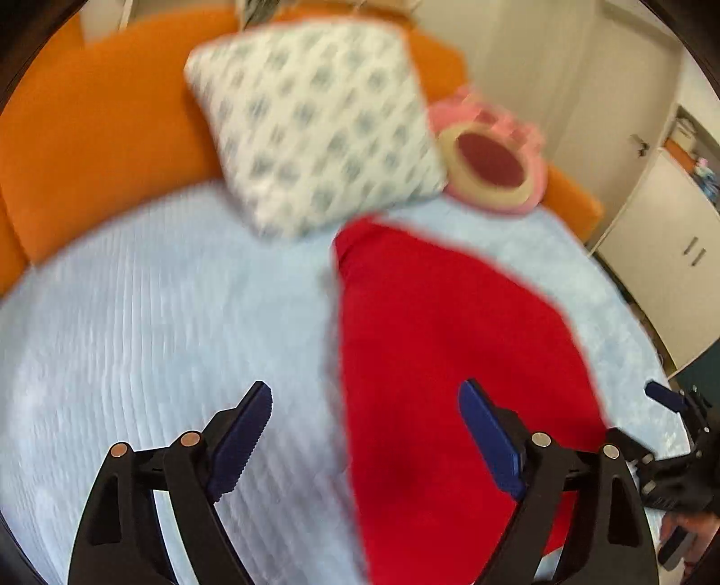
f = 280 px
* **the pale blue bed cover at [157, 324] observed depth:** 28.2cm
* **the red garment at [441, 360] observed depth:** 21.1cm
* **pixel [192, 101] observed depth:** 31.0cm
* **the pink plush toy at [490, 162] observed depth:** 45.6cm
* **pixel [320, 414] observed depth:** 25.1cm
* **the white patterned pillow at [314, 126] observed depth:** 31.6cm
